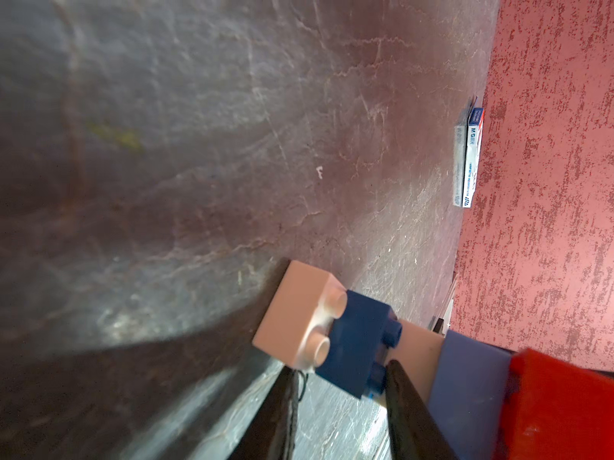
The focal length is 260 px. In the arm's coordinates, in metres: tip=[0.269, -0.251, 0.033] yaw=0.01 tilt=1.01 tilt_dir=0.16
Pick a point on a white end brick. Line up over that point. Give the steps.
White end brick: at (294, 318)
Going straight down, the gripper lands at: (340, 375)
Error right in the picture ~ -0.007 m
Error up in the picture ~ 0.023 m
Picture right, in the arm's axes = (cos(yaw), sin(yaw)) = (cos(0.01), sin(0.01)) = (1.000, 0.010)
Picture up, in the arm's axes = (-sin(yaw), cos(yaw)) = (-0.010, 1.000)
Move = error right * picture right + error up * picture up = -0.007 * (1.000, 0.010) + 0.023 * (-0.010, 1.000) = (-0.007, 0.023) m
Goal = tip + move = (0.269, -0.251) + (-0.007, 0.023) = (0.262, -0.228) m
Distance to move = sqrt((-0.007)**2 + 0.023**2) = 0.024 m
Lined up before the move (within 0.02 m)? 0.024 >= 0.02, so no
